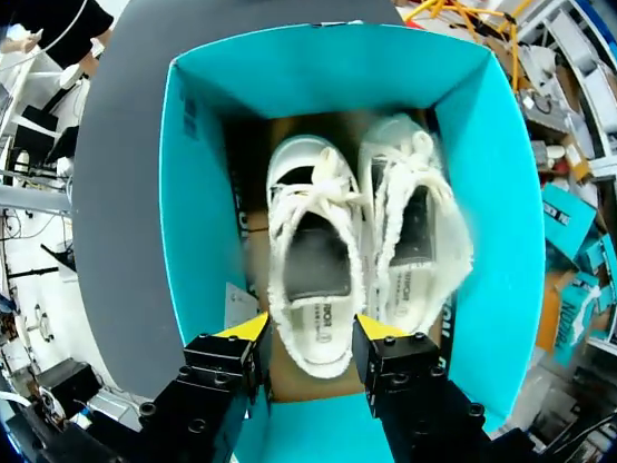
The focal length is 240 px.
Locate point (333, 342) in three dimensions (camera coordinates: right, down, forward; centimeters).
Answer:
(2.8, 12.4, 24.3)

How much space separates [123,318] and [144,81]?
0.412 meters

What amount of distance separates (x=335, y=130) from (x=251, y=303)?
0.221 metres

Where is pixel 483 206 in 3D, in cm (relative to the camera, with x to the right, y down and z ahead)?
(18.1, -2.6, 19.4)

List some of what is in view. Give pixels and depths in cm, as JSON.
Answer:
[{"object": "teal shoebox", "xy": [197, 226], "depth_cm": 16.2}]

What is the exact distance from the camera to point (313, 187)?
0.202 m

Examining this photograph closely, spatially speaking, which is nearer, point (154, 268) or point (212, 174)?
point (212, 174)

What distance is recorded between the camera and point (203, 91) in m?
0.174

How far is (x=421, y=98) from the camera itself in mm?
229

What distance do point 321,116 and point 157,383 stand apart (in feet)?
1.619

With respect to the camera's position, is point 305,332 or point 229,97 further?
point 305,332

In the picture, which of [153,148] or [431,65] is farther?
[153,148]

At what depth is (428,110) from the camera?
25.3cm

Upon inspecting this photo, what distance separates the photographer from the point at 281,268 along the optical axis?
0.175 meters

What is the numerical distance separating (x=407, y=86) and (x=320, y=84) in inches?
3.78

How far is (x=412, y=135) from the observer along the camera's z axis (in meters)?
0.207

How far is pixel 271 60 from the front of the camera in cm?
15.5

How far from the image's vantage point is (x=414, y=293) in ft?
0.799
